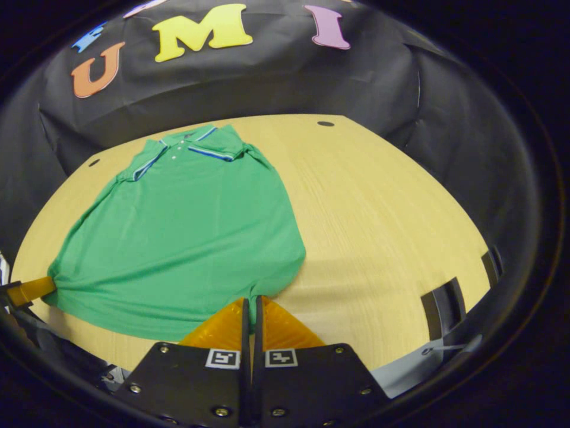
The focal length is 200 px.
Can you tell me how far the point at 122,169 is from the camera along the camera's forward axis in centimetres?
35.6

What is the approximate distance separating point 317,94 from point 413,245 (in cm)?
69.4

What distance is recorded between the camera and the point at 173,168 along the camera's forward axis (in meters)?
0.333

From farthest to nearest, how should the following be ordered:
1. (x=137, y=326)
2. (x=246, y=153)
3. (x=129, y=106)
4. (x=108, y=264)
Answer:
(x=129, y=106) → (x=246, y=153) → (x=108, y=264) → (x=137, y=326)

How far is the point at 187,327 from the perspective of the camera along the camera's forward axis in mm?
129

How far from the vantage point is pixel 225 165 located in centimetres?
33.5

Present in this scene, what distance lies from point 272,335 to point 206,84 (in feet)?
2.477

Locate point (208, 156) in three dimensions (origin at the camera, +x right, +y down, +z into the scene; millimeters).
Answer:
(-159, -141, 365)

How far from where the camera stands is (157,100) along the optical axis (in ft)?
1.496

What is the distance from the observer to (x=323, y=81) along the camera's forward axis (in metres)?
0.559

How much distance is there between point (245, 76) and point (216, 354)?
76.2cm

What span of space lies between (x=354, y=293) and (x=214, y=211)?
210 mm

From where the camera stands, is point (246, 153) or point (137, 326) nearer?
point (137, 326)

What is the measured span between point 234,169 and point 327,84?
60.7 centimetres

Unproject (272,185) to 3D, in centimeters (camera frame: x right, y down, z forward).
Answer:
(-1.9, -5.1, 29.2)

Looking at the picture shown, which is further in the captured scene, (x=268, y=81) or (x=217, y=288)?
(x=268, y=81)

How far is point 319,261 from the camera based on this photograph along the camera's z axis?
7.79 inches

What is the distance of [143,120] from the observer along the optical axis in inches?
19.61

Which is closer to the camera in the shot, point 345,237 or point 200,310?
point 200,310

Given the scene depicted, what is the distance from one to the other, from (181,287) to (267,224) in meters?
0.131

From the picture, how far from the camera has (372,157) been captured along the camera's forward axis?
1.259ft

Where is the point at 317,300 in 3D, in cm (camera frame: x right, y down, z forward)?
(3.5, 9.3, 16.5)

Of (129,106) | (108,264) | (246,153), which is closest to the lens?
(108,264)
